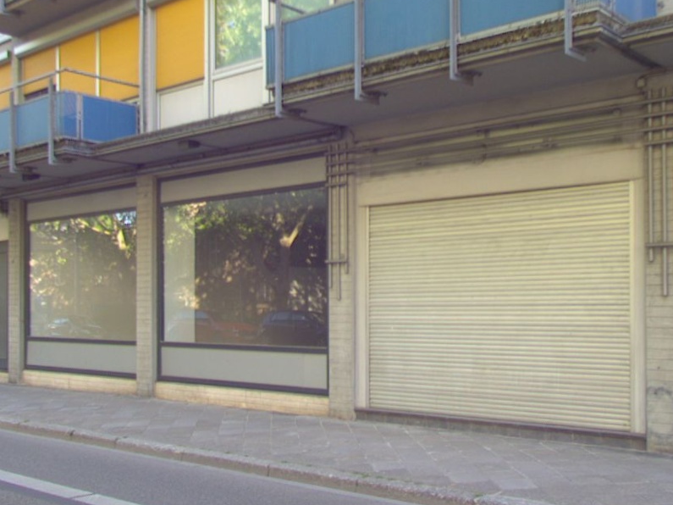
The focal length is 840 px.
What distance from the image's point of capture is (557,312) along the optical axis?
8.80m

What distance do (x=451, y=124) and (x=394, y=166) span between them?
0.87m

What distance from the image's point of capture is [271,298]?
20.6 m

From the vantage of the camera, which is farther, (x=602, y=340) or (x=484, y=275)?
(x=484, y=275)

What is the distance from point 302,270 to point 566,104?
43.8 feet

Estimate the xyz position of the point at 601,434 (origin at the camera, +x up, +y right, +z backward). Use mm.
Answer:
(-1747, 2621, -8366)

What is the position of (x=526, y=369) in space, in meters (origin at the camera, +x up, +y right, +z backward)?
(-1.21, 2.01, -8.97)

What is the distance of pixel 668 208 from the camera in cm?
802

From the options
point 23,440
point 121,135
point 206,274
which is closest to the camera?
point 23,440

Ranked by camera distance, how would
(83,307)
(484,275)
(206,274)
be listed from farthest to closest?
1. (206,274)
2. (83,307)
3. (484,275)

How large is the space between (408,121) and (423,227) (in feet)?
4.04

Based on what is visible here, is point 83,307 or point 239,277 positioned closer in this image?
point 83,307

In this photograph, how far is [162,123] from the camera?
1313cm

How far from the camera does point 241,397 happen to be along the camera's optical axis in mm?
11687

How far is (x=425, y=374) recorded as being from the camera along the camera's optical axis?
979cm

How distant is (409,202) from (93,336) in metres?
9.05

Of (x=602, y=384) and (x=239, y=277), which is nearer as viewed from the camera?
(x=602, y=384)

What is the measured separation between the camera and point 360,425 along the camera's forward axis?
1011 cm

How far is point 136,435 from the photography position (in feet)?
32.2

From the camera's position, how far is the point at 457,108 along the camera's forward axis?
9552 millimetres

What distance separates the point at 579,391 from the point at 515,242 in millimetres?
1659

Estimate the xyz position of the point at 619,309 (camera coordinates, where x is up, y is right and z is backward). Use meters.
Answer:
(-0.55, 2.78, -8.38)

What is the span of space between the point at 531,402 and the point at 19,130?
869 centimetres
